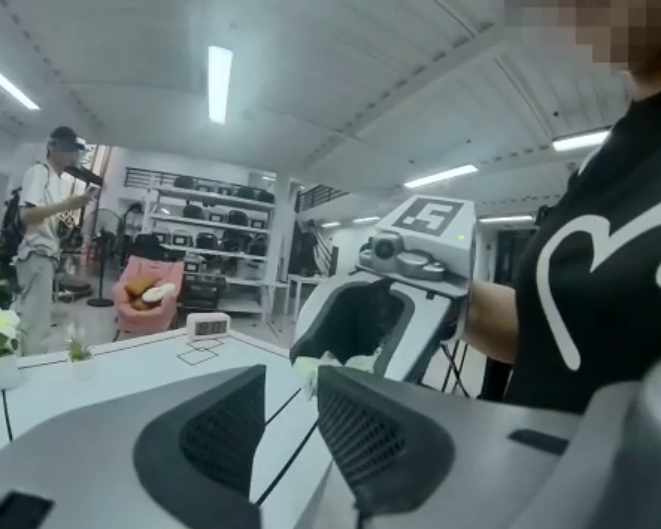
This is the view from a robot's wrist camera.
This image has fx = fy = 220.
By my estimate, the surface at (x=196, y=125) is 2.58 m from the camera.
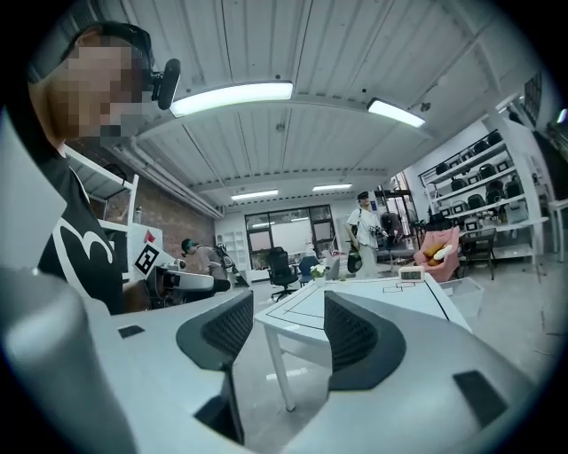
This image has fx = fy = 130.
By my estimate, the surface at (x=394, y=168) is 3.36 m from the camera.
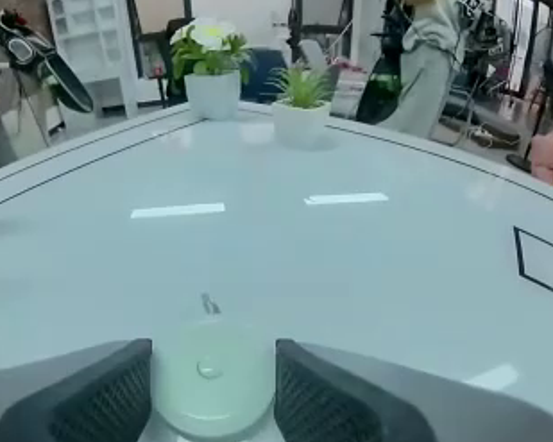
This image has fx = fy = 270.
By my estimate, the surface at (x=215, y=43) is 0.31 m from the camera.
